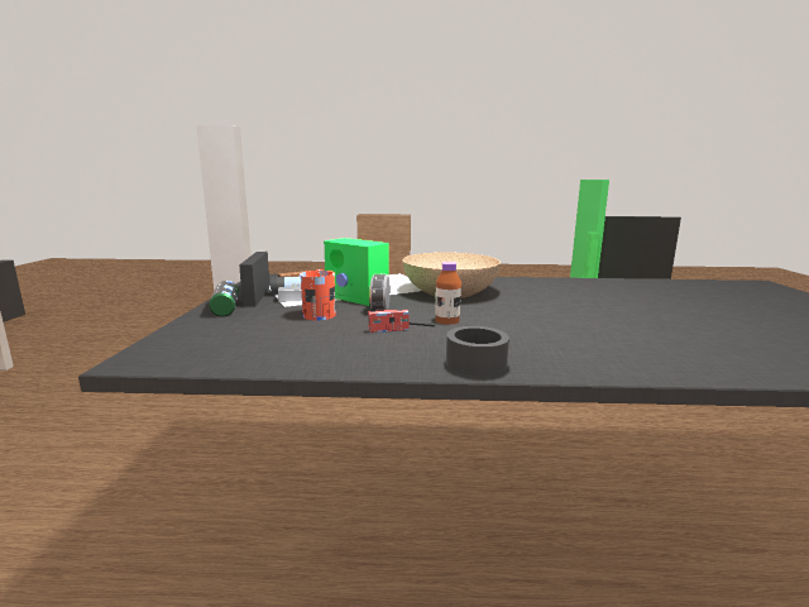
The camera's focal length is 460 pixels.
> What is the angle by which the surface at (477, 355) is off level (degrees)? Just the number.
90
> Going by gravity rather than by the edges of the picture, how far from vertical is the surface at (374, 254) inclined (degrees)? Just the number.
0
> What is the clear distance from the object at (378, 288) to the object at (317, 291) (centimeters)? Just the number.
7.5
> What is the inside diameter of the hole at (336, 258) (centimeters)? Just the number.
4.8
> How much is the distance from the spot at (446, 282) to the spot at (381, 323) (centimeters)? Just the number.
15.7
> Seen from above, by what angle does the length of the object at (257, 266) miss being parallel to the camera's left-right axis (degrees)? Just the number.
84
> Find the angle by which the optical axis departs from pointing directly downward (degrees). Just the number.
74
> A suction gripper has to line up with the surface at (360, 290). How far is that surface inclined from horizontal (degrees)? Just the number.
90
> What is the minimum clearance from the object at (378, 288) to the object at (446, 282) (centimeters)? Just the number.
11.0
